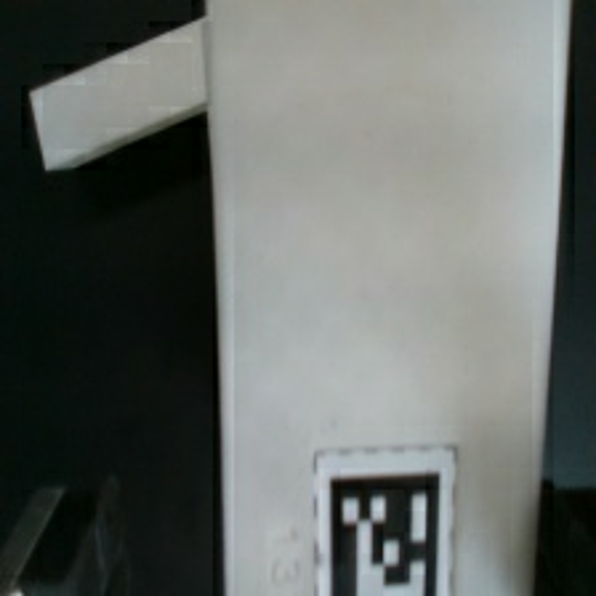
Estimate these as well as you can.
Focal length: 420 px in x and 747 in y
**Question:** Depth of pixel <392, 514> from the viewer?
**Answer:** 2.9 in

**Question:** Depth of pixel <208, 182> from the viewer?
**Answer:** 9.0 in

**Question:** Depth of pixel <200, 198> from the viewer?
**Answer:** 9.1 in

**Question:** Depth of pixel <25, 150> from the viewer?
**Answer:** 8.6 in

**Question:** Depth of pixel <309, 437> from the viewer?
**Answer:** 2.4 in

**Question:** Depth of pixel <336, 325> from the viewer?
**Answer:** 2.4 in

